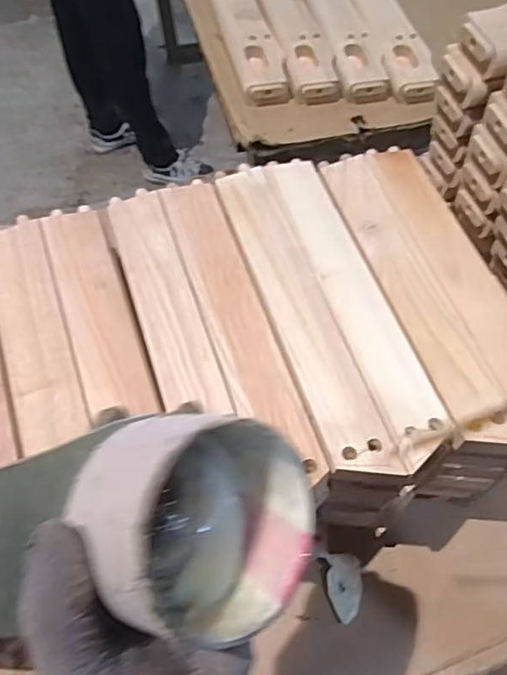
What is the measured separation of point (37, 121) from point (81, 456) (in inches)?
80.49

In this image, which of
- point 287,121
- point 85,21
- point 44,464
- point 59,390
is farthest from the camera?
point 85,21

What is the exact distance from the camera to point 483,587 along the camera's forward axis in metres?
0.471

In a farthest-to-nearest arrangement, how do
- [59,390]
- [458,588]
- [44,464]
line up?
1. [458,588]
2. [59,390]
3. [44,464]

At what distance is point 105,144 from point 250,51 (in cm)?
118.6

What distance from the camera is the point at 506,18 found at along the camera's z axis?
0.518 metres

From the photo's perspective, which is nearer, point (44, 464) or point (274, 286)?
point (44, 464)

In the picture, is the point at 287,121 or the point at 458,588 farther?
the point at 287,121

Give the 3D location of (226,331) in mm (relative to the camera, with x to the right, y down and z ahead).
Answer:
(-18, -2, 402)

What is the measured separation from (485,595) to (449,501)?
9.1 cm

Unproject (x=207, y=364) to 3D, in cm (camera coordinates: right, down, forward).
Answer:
(-3.0, 2.0, 39.0)

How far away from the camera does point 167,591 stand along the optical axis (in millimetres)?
224

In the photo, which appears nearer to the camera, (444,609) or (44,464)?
(44,464)

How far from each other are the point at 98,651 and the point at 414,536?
1.277ft

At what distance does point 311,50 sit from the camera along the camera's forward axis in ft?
2.828

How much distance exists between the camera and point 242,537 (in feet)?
0.788

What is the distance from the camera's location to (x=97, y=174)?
1.872 metres

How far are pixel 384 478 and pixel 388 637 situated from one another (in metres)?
0.207

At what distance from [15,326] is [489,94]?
0.461 metres

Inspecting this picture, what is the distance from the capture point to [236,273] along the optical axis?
431 mm

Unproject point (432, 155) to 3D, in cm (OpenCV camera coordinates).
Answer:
(20.5, -20.3, 62.7)

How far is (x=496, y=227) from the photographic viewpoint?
540 millimetres

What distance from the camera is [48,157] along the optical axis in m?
1.919
